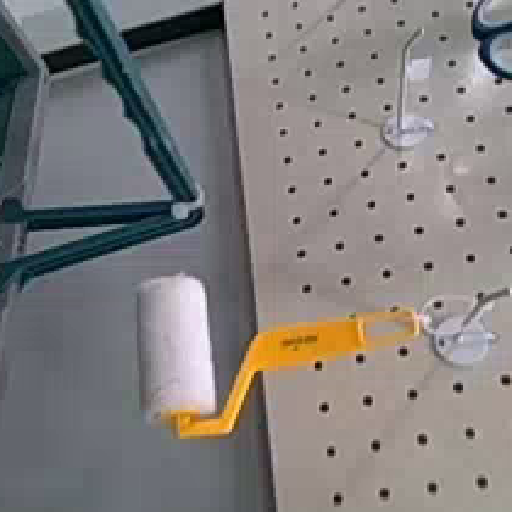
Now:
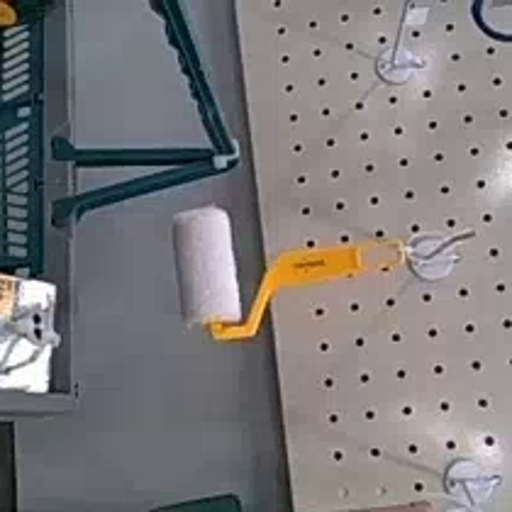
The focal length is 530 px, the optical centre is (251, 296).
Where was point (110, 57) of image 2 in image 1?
[109, 145]
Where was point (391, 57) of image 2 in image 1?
[397, 122]
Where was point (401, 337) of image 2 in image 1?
[429, 439]
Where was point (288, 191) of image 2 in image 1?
[286, 267]
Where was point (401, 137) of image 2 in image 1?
[414, 204]
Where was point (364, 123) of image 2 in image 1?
[371, 190]
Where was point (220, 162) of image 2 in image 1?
[180, 211]
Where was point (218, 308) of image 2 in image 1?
[184, 394]
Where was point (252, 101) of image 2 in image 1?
[247, 175]
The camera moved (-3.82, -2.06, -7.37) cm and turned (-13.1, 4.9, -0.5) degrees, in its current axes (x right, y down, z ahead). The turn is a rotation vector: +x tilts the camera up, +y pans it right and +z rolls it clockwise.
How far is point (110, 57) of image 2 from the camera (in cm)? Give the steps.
Same point in image 1: (109, 145)
Lens distortion: small
With the camera's turn undone = (109, 145) rotated by (13.1, -4.9, 0.5) degrees = (44, -6)
Disparity in x = 44 - 110 = -66 px
Pixels from centre = 44 - 251 = -207 px
Depth = (focal length · move right - pixels from centre · move ahead) / disparity = (530 · (-3.82) - (-207) · (-7.37)) / (-66) = (-2024.6 - 1525.59) / (-66) = -3550.19 / (-66) = 53.8 cm
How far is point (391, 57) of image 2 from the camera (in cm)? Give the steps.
Same point in image 1: (397, 122)
Lens distortion: small
With the camera's turn undone = (397, 122) rotated by (13.1, -4.9, 0.5) degrees = (364, -19)
Disparity in y = -19 - 57 = -76 px
Pixels from centre = -19 - 296 = -315 px
Depth = (focal length · move down - pixels from centre · move ahead) / disparity = (530 · (-2.06) - (-315) · (-7.37)) / (-76) = (-1091.8 - 2321.55) / (-76) = -3413.35 / (-76) = 44.9 cm
